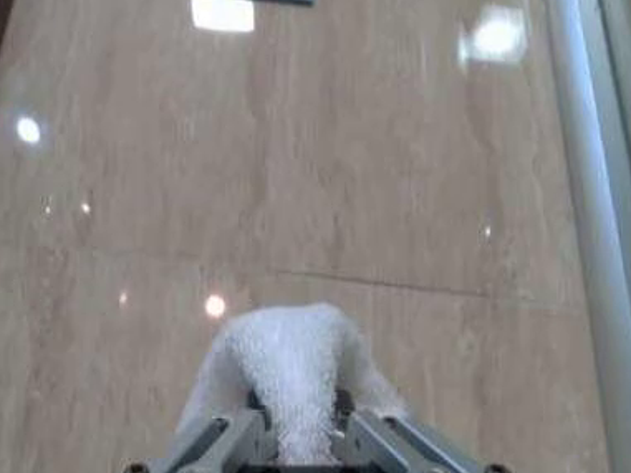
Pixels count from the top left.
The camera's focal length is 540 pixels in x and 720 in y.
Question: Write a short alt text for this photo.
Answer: Gripper holding a white cloth over shiny beige tiles

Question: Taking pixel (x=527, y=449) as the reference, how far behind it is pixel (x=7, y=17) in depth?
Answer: Approximately 66mm.

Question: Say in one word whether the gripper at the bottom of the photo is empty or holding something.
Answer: Holding

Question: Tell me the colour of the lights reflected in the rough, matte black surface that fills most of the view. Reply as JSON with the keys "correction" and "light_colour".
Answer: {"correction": "The surface is glossy and beige-brown, not rough, matte black.", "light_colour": "mostly white"}

